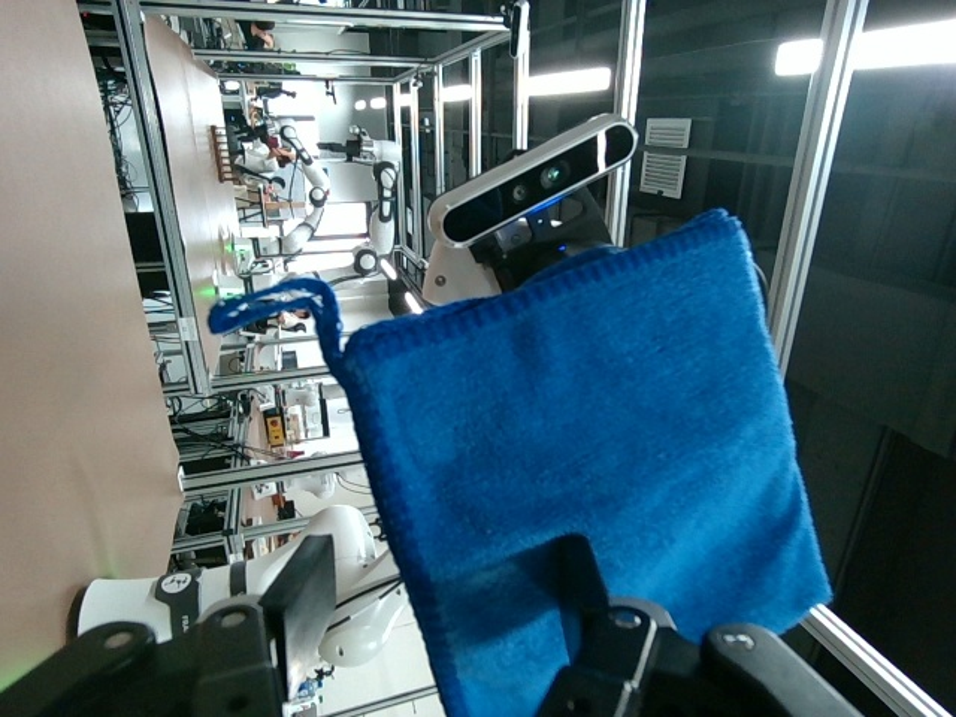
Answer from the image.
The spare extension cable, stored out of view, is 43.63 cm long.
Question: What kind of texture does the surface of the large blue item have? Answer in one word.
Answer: Fuzzy

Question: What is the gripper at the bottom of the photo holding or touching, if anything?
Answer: The gripper is holding a blue cloth with a loop at one corner.

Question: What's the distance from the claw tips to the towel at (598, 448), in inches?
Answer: The gap from the gripper tips to the towel at (598, 448) is around 2.3in.

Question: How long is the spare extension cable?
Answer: The spare extension cable is 43.63 cm long.

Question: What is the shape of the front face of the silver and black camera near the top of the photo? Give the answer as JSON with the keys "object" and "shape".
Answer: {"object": "camera", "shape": "long with rounded ends"}

